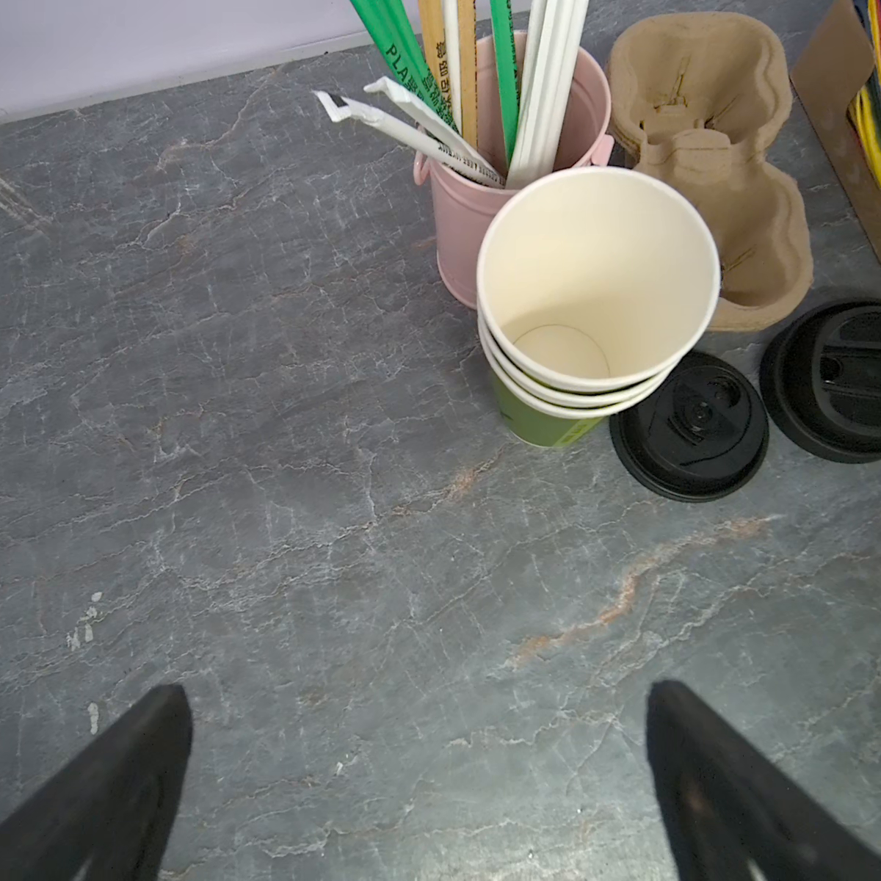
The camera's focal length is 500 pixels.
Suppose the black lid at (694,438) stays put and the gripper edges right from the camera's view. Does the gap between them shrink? yes
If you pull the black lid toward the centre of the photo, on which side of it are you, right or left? left
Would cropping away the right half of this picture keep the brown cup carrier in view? no
